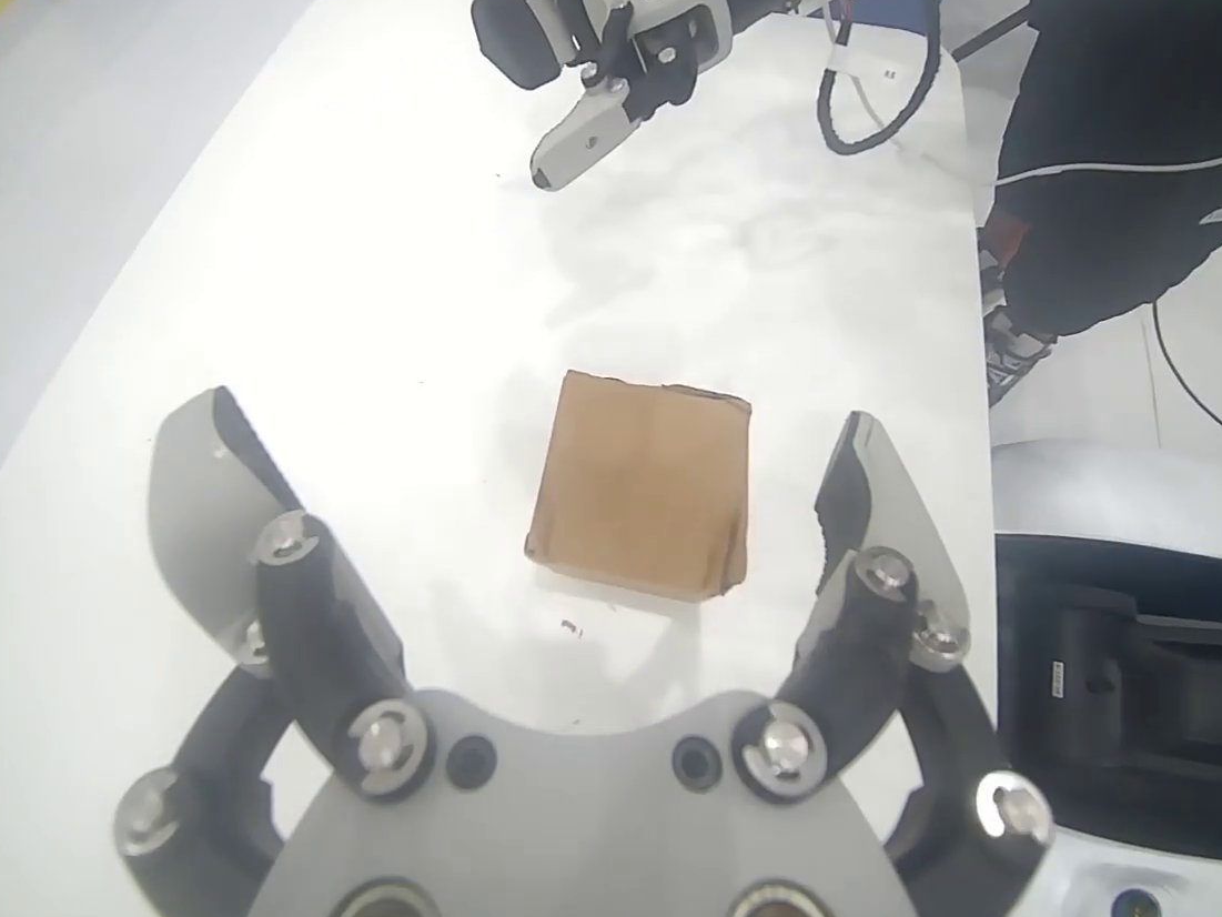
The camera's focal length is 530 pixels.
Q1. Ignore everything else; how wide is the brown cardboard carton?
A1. 8.1 cm

